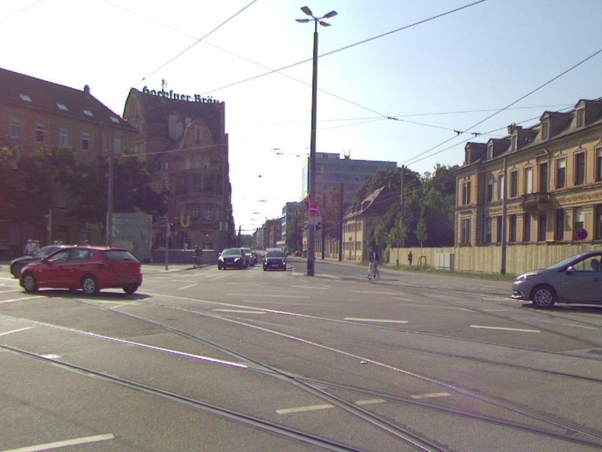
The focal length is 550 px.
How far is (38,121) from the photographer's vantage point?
6255cm

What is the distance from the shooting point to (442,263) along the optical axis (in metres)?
43.8

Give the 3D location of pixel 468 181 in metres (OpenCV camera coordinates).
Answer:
(19.26, -4.89, 61.27)

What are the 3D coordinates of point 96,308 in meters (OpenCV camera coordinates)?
(-4.63, 1.82, 12.83)

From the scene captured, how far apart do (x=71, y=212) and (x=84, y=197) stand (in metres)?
3.93

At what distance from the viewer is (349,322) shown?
34.6 feet

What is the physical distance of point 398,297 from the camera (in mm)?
16451

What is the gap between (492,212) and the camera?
185 ft

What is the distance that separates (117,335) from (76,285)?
8.91 m

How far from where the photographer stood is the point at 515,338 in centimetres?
893

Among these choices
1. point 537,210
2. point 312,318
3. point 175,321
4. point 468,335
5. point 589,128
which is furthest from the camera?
point 537,210

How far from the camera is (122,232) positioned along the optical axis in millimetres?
48313

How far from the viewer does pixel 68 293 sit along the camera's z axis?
1652cm

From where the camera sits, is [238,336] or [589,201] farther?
[589,201]

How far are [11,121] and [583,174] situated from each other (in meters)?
56.2

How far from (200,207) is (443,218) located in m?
33.8

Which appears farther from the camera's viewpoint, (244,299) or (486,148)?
(486,148)

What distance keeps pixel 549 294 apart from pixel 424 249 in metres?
45.8

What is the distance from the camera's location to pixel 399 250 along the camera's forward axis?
68.8 metres

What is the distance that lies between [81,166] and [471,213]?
136ft

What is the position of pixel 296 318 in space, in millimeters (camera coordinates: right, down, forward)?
(-74, 1822, 11127)

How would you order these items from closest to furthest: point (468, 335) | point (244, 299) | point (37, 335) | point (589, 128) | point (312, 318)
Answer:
1. point (37, 335)
2. point (468, 335)
3. point (312, 318)
4. point (244, 299)
5. point (589, 128)

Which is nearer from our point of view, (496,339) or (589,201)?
(496,339)
